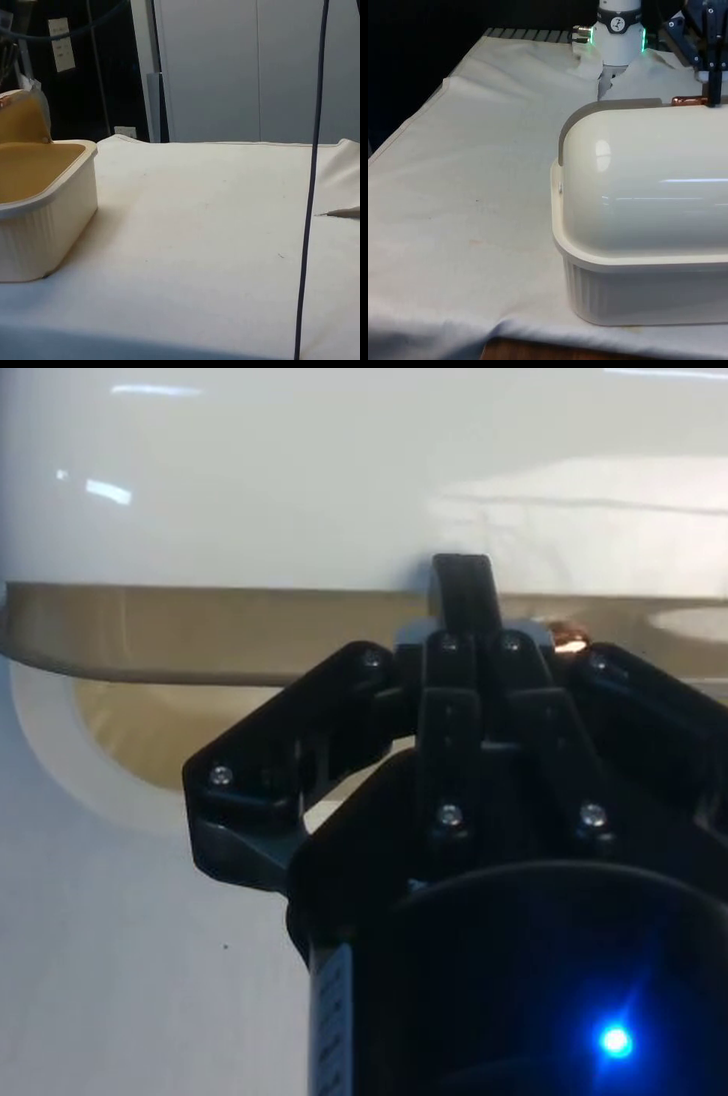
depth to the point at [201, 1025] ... 58.6 centimetres
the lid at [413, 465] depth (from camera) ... 25.6 centimetres
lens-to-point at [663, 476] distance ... 26.2 centimetres
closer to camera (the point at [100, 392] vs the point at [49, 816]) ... the point at [100, 392]
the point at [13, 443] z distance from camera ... 25.6 centimetres
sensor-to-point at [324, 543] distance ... 25.8 centimetres
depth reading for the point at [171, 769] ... 43.7 centimetres
